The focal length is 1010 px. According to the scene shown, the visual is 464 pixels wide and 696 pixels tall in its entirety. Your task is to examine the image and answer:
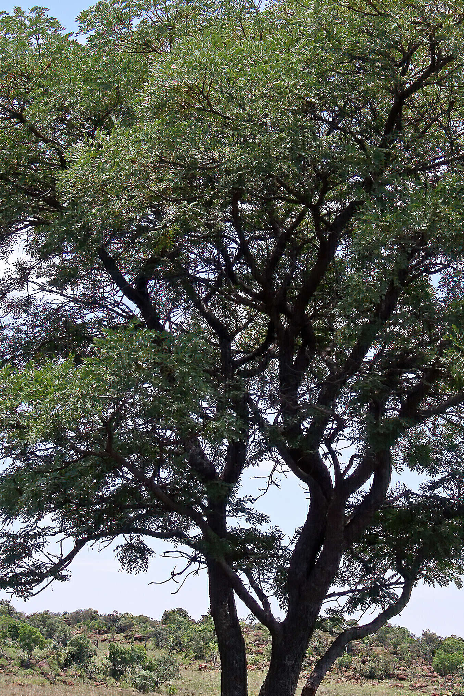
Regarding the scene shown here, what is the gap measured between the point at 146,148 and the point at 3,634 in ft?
146

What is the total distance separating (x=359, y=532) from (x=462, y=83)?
505 centimetres

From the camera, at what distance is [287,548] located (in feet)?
40.2

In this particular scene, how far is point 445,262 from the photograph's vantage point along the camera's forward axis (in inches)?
399

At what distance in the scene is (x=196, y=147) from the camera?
9.47m

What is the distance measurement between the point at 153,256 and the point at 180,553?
3.52m

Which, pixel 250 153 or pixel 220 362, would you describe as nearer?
pixel 250 153

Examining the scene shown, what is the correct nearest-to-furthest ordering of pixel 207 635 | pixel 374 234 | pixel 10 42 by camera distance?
pixel 374 234
pixel 10 42
pixel 207 635

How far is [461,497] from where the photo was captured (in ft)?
37.4

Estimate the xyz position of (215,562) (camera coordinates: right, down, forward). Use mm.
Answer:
(-160, 2294, 10977)

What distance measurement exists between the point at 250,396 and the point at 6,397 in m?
3.47

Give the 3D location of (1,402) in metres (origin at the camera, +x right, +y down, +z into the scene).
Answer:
(-1.91, 0.45, 8.73)

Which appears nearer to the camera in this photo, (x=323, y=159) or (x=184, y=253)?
(x=323, y=159)

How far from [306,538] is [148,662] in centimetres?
3100

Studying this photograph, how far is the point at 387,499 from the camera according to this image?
38.9ft

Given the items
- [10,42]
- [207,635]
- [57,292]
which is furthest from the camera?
[207,635]

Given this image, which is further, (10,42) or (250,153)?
(10,42)

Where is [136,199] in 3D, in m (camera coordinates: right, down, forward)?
(-0.90, -1.43, 9.69)

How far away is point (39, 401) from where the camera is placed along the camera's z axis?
858 centimetres

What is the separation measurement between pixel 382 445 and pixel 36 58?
542cm

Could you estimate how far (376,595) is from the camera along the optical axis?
12.2 meters

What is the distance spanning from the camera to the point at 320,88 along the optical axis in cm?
925

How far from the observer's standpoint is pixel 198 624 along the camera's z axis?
57865 millimetres
